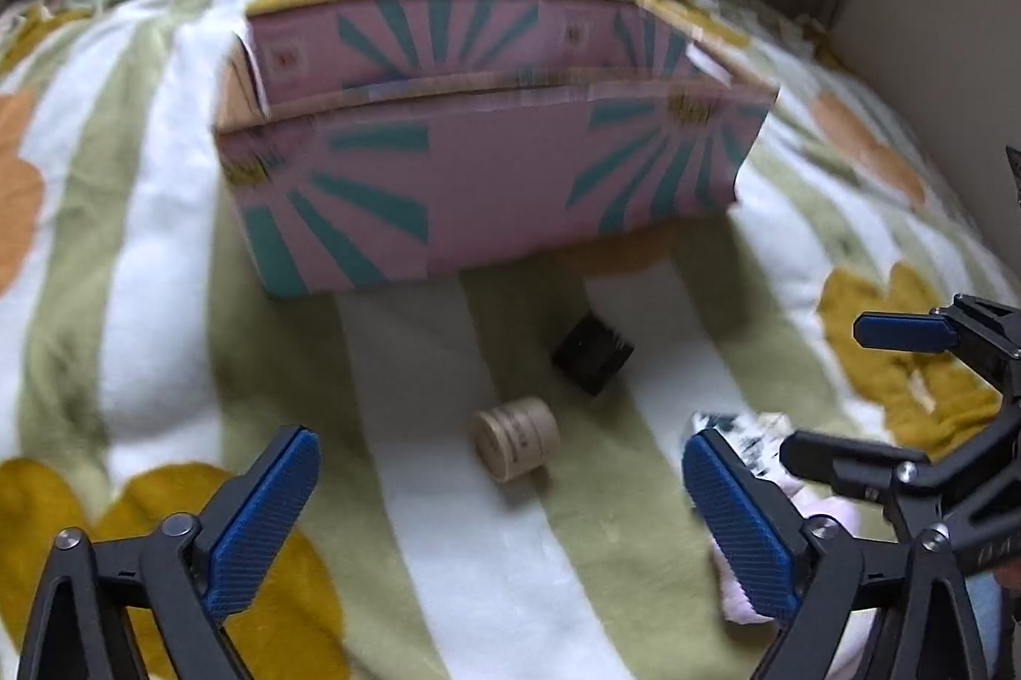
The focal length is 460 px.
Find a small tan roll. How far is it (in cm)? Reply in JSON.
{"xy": [516, 438], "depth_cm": 18.9}
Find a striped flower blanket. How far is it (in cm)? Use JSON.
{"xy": [156, 267], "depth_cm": 20.4}
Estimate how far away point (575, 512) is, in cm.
19.7
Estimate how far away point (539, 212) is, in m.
0.232
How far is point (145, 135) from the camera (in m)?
0.243
